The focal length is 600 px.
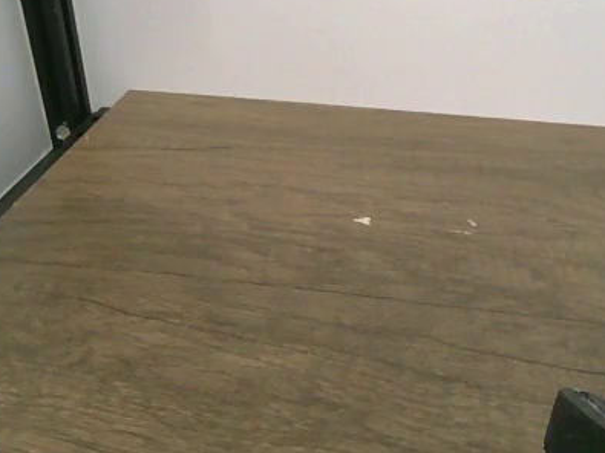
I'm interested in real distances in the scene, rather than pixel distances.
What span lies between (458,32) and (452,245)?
0.196 meters

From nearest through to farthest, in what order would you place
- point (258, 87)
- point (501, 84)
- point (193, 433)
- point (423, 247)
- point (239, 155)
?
point (193, 433) → point (423, 247) → point (239, 155) → point (501, 84) → point (258, 87)

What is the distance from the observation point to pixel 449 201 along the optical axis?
37.8 centimetres

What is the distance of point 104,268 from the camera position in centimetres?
31.4

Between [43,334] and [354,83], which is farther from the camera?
[354,83]

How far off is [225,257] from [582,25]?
1.027ft

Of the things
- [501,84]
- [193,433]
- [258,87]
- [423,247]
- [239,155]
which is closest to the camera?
[193,433]

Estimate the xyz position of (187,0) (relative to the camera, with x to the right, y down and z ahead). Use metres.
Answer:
(-0.092, -0.180, 0.469)

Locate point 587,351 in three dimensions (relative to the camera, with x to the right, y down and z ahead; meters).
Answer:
(0.127, 0.056, 0.276)

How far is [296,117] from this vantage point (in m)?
0.478

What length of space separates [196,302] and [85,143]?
20.2cm

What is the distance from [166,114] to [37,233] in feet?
0.578

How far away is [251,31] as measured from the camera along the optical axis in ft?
1.559

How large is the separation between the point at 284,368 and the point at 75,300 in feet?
0.367

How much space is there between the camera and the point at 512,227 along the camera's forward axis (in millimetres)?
357

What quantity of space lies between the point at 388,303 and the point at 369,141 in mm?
177

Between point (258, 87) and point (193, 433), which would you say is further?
point (258, 87)

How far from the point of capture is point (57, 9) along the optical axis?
464 millimetres

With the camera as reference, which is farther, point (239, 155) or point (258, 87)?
point (258, 87)

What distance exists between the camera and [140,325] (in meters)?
0.279

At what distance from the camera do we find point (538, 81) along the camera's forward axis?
18.33 inches

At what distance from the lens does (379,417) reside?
0.241 meters

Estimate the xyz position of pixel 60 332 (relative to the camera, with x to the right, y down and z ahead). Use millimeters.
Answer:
(-113, 49, 273)
